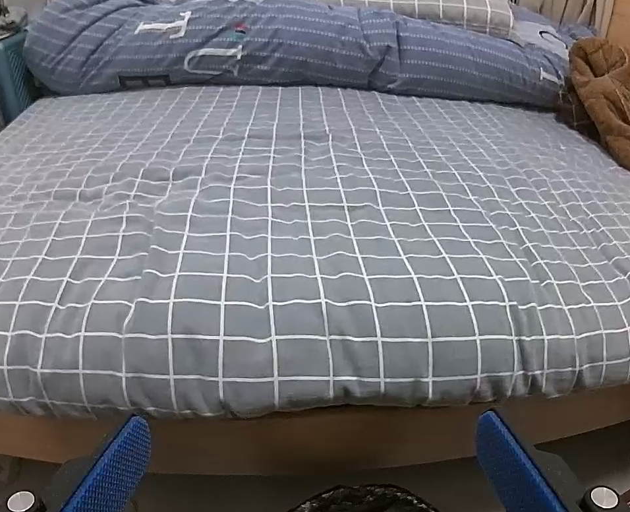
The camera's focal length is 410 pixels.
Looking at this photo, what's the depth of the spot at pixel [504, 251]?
18.4 inches, roughly.
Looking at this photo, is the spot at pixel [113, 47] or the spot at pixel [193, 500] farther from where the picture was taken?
The farther one is the spot at pixel [113, 47].
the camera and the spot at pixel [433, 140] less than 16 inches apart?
No.
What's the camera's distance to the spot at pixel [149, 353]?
That's 13.4 inches.
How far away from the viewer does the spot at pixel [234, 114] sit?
32.2 inches, roughly.
